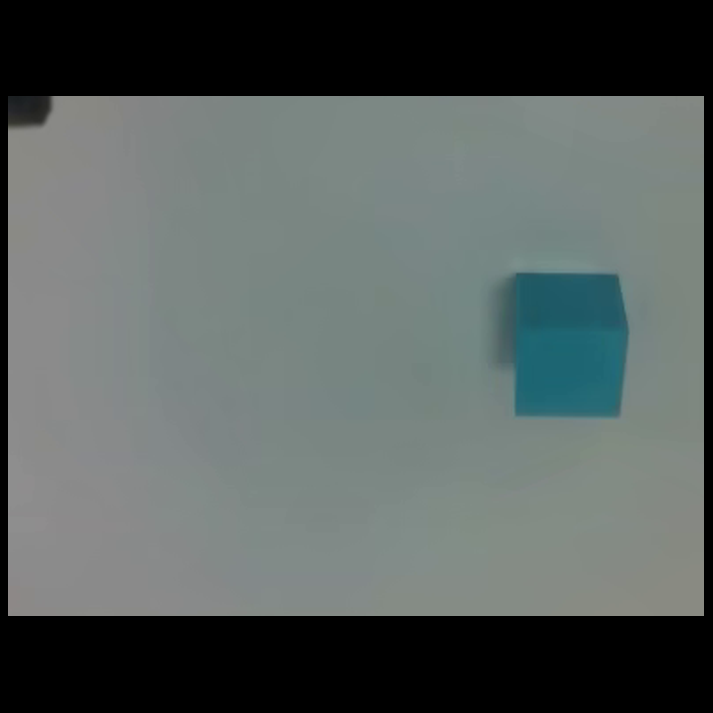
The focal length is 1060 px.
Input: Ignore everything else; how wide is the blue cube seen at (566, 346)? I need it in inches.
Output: 1.5 inches
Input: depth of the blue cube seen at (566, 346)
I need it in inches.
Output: 14.1 inches
